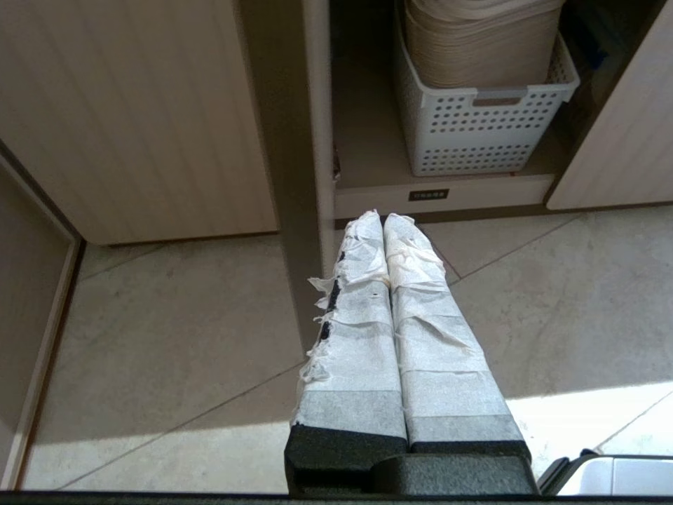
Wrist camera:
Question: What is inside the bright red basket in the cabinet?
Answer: The basket is white, not red.

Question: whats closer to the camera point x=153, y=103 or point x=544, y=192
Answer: point x=153, y=103

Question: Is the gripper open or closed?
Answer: The gripper is closed, with its two fingers side by side.

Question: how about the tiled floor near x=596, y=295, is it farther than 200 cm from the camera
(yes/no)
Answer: no

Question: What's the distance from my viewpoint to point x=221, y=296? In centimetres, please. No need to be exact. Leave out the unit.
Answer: 82

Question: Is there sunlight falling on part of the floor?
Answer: Yes, a bright patch of light falls across part of the floor.

